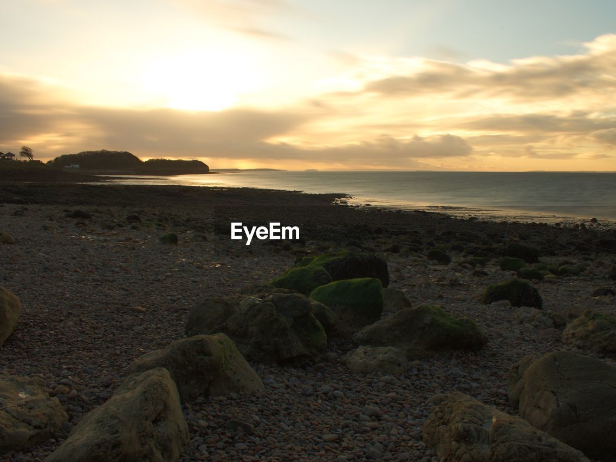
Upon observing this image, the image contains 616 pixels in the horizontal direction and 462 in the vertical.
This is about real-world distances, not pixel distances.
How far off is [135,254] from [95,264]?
81.5 inches

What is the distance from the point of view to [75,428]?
3.92m

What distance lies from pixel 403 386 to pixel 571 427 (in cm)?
191

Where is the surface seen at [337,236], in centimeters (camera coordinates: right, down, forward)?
(125, 25, 2057)

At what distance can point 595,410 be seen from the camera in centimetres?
424

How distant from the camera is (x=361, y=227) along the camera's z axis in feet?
78.7

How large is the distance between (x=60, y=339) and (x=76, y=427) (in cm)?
284

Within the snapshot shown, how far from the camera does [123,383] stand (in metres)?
4.42

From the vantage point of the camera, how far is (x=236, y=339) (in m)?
6.27

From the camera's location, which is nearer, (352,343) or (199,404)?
(199,404)

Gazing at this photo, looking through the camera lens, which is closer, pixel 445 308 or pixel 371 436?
pixel 371 436

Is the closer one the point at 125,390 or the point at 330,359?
the point at 125,390

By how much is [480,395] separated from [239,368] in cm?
276

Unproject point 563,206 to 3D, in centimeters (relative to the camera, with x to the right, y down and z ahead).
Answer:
(2409, -229, 4574)

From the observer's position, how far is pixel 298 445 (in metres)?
4.34

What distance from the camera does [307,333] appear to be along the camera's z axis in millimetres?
6400

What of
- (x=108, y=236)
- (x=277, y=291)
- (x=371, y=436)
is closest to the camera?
(x=371, y=436)

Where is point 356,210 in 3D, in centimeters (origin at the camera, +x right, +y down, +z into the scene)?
(363, -153, 3646)

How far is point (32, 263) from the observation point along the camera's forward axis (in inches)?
411

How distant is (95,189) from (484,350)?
35850 mm

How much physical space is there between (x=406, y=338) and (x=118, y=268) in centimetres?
699

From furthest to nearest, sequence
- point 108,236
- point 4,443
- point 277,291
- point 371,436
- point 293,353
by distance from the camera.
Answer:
point 108,236 > point 277,291 > point 293,353 > point 371,436 > point 4,443

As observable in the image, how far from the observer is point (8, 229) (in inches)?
588
